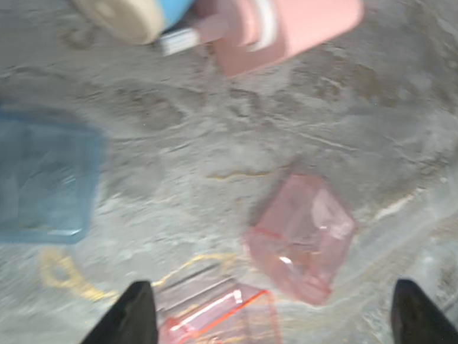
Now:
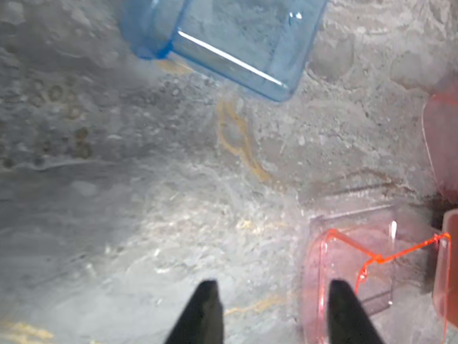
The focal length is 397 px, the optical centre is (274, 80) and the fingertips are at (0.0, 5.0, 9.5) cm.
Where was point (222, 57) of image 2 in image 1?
[8, 233]
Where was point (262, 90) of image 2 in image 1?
[55, 240]
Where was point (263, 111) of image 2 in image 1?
[83, 245]
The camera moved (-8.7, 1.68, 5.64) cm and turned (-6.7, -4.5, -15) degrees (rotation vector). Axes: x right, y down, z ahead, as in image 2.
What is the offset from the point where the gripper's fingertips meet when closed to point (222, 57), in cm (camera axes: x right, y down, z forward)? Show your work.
Match in image 1: (8, 233)
Lens distortion: small
With the camera's turn undone = (8, 233) rotated by (6.7, 4.5, 15) degrees = (35, 113)
Parallax in x = 35 - 222 = -187 px
Pixels from centre = 35 - 274 = -239 px
Depth = (focal length × move right - pixels from centre × move ahead) / parallax = (397 × (-8.7) - (-239) × 5.64) / (-187) = (-3453.9 - (-1347.96)) / (-187) = -2105.94 / (-187) = 11.3 cm
Right of the camera = (x - centre x) × depth / focal length = (222 - 274) × 11.3 / 397 = -1.5 cm
Down from the camera = (y - centre y) × depth / focal length = (57 - 80) × 11.3 / 397 = -0.7 cm
Offset = (right, down, depth) - fingertips = (-1.5, -0.7, 11.3) - (0.0, 5.0, 9.5) = (-1.5, -5.7, 1.8) cm
Between the fingers? no
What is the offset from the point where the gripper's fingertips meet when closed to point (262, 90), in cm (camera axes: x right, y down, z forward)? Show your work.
Match in image 1: (55, 240)
Lens distortion: small
With the camera's turn undone = (55, 240) rotated by (6.7, 4.5, 15) degrees = (74, 131)
Parallax in x = 74 - 262 = -188 px
Pixels from centre = 74 - 274 = -200 px
Depth = (focal length × move right - pixels from centre × move ahead) / parallax = (397 × (-8.7) - (-200) × 5.64) / (-188) = (-3453.9 - (-1128)) / (-188) = -2325.9 / (-188) = 12.4 cm
Right of the camera = (x - centre x) × depth / focal length = (262 - 274) × 12.4 / 397 = -0.4 cm
Down from the camera = (y - centre y) × depth / focal length = (90 - 80) × 12.4 / 397 = 0.3 cm
Offset = (right, down, depth) - fingertips = (-0.4, 0.3, 12.4) - (0.0, 5.0, 9.5) = (-0.4, -4.7, 2.9) cm
Between the fingers? no
